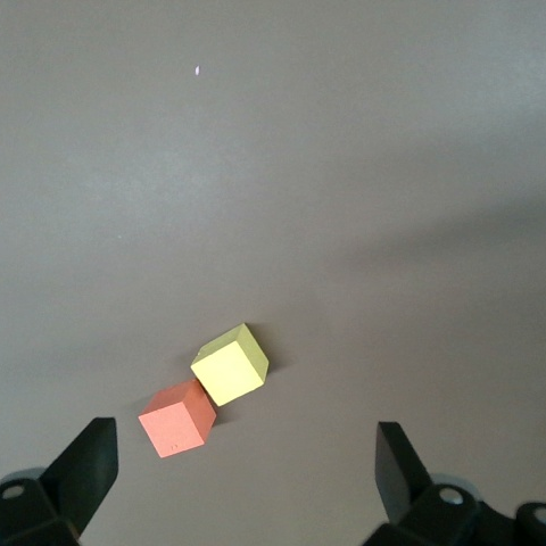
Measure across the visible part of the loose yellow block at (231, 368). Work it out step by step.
Actual size ~ 7.5 cm
Edges: (214, 339), (247, 393)
Size in pixels = sqrt((247 - 214)**2 + (393 - 339)**2) = 63 px
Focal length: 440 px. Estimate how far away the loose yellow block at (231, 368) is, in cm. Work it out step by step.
Depth = focal length * actual size / size in pixels = 440 * 7.5 / 63 = 52.4 cm
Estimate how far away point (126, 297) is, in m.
0.54
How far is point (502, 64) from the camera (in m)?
0.44
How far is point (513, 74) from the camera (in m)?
0.44
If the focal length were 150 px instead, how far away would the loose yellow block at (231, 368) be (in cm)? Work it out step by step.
Depth = focal length * actual size / size in pixels = 150 * 7.5 / 63 = 17.9 cm
